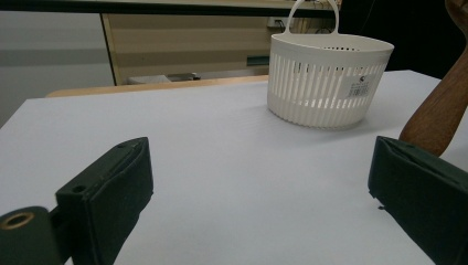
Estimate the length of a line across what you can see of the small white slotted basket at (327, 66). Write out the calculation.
Actual size: about 14.2 cm
Opposite edges: (272, 44), (375, 88)
Size in pixels = sqrt((375 - 272)^2 + (88 - 44)^2) = 112 px
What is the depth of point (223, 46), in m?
1.460
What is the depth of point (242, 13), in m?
1.089
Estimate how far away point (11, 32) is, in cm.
104.2
